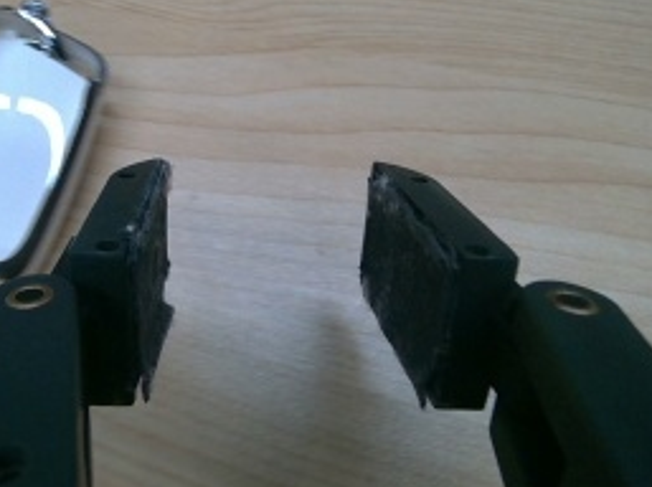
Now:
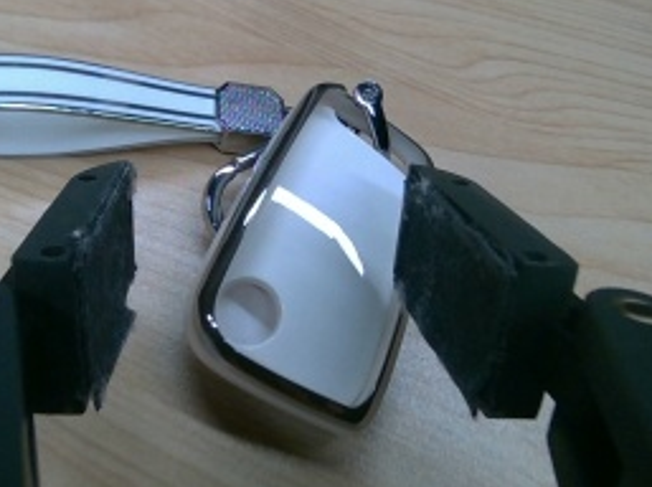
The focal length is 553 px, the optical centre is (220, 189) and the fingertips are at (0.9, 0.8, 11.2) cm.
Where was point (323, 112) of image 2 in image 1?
[3, 35]
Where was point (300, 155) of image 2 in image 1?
out of view
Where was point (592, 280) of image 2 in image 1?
[269, 142]
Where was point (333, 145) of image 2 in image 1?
[10, 61]
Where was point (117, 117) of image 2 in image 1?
out of view
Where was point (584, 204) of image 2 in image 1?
[273, 81]
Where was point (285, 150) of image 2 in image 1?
out of view
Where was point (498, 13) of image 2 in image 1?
out of view
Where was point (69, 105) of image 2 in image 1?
out of view
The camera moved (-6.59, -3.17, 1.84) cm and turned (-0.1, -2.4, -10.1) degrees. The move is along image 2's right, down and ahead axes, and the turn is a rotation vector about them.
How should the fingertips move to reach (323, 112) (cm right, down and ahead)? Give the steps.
In image 1: (3, 35)
Lens distortion: small
With the camera's turn undone = (3, 35) rotated by (0.1, 2.4, 10.1) degrees = (59, 3)
Shift in x = 59 - 323 = -264 px
Pixels from centre = 59 - 220 = -161 px
Depth = (focal length * move right - pixels from centre * move ahead) / shift = (553 * (-6.59) - (-161) * 1.84) / (-264) = (-3644.27 - (-296.24)) / (-264) = -3348.03 / (-264) = 12.7 cm
Right of the camera = (x - centre x) * depth / focal length = (323 - 220) * 12.7 / 553 = 2.4 cm
Down from the camera = (y - centre y) * depth / focal length = (112 - 189) * 12.7 / 553 = -1.8 cm
Offset = (right, down, depth) - fingertips = (2.4, -1.8, 12.7) - (0.9, 0.8, 11.2) = (1.5, -2.6, 1.5) cm
Would closing now pinch that exact spot? no
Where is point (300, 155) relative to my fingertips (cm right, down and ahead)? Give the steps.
In image 1: out of view, so can't triangulate
Depth ≈ 11.8 cm
Right of the camera = (x - centre x) * depth / focal length = (300 - 220) * 11.8 / 553 = 1.7 cm
Down from the camera = (y - centre y) * depth / focal length = (155 - 189) * 11.8 / 553 = -0.7 cm
Offset = (right, down, depth) - fingertips = (1.7, -0.7, 11.8) - (0.9, 0.8, 11.2) = (0.8, -1.5, 0.6) cm
Would closing now pinch that exact spot? maybe
